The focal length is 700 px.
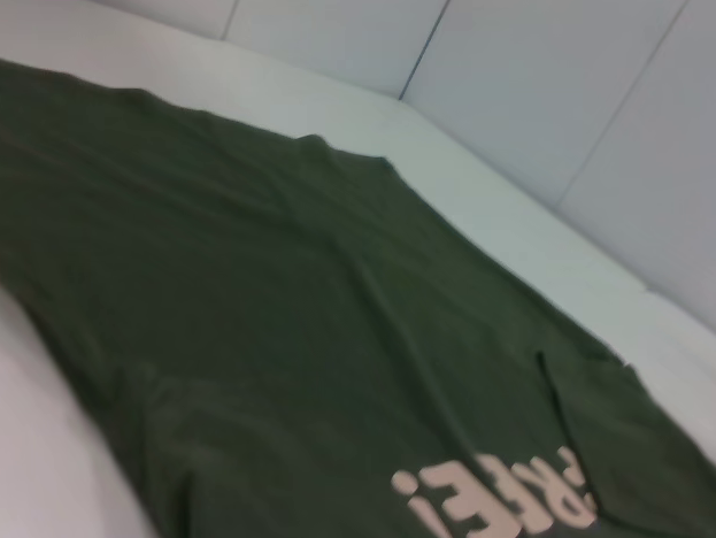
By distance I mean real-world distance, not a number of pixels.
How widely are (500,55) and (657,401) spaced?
73.1 cm

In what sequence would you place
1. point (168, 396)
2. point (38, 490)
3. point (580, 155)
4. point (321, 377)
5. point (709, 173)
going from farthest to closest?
point (580, 155), point (709, 173), point (321, 377), point (168, 396), point (38, 490)

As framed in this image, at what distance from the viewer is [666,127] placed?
97.0 cm

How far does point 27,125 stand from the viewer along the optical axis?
51.0cm

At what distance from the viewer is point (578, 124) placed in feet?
3.478

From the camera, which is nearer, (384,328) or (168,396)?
(168,396)

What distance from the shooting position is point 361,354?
0.443 meters

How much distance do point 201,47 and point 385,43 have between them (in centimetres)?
37.7

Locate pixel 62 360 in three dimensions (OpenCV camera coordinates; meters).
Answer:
(-0.134, 0.042, 0.319)

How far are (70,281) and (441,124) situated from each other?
0.956 m

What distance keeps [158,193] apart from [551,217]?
0.672 meters

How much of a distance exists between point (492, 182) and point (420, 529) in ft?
2.613

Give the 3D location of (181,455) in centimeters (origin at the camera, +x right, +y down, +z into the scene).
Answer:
(-7.5, 7.9, 29.8)

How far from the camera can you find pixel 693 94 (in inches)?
37.35

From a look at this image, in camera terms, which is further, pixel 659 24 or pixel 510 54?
pixel 510 54

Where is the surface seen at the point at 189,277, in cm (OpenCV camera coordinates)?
(-10.4, 0.5, 43.0)

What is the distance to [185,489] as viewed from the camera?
283 millimetres

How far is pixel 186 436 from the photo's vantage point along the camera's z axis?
310 mm

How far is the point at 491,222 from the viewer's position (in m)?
0.860

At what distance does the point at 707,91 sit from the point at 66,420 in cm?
91.6

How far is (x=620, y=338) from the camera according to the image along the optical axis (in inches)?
27.45

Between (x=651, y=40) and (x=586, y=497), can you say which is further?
(x=651, y=40)

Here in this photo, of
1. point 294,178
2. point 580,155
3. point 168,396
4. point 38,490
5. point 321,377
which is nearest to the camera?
point 38,490
